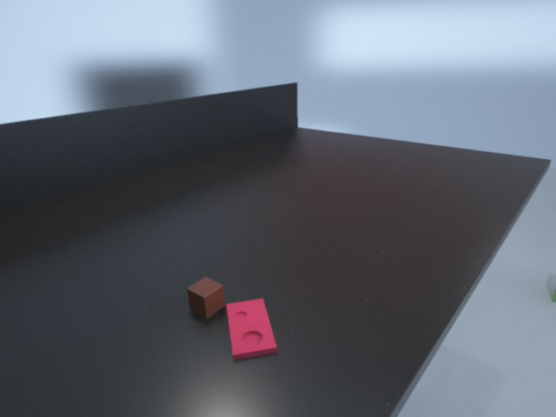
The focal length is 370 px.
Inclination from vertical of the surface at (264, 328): 89°
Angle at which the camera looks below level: 23°
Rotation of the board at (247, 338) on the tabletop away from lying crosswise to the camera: 78°
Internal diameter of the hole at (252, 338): 0.03 meters
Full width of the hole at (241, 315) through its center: 0.02 meters
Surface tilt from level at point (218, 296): 90°
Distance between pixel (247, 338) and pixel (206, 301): 0.09 meters
